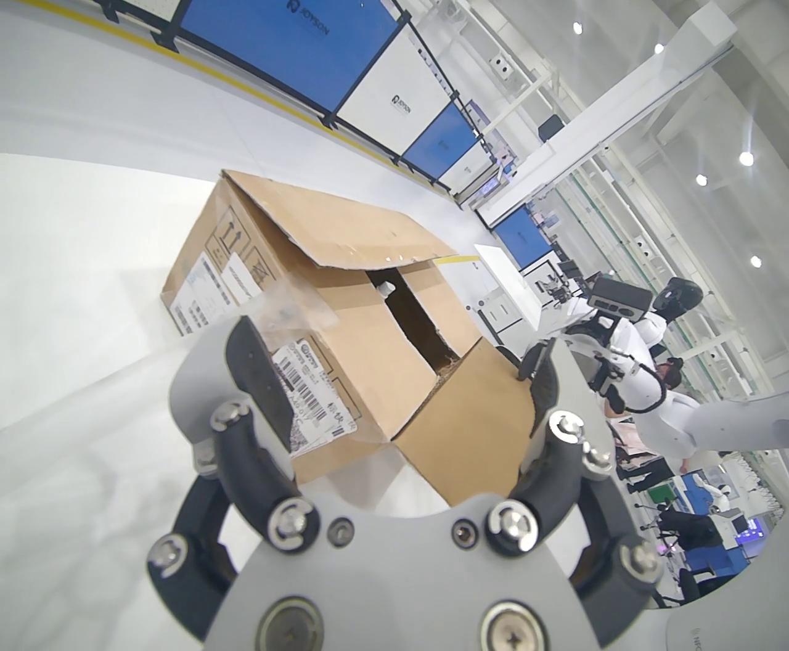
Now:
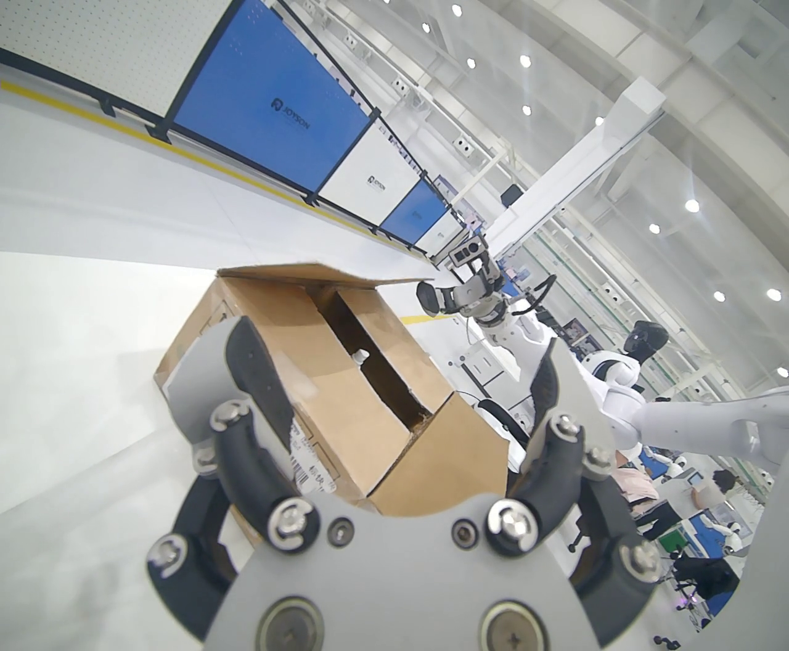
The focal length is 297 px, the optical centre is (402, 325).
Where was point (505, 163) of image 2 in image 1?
[548, 89]
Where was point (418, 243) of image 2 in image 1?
[442, 178]
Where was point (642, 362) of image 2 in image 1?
[669, 322]
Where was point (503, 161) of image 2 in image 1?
[546, 86]
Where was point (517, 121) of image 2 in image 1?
[565, 41]
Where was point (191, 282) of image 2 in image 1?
[197, 197]
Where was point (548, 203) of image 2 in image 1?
[590, 140]
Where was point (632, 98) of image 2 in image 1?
[699, 25]
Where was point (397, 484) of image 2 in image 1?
[424, 428]
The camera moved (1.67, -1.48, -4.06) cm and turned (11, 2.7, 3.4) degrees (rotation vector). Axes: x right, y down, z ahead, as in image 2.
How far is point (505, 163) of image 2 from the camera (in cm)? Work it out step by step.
In image 1: (548, 89)
Lens distortion: too large to triangulate
Depth by eye ≈ 586.9 cm
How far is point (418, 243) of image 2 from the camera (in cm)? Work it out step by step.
In image 1: (442, 178)
Lens distortion: small
Without the rotation = (442, 178) rotated by (-11, -2.7, -3.4) degrees = (419, 243)
Parallax in x = 419 - 418 = 1 px, too small to triangulate
Depth by eye ≈ 540.3 cm
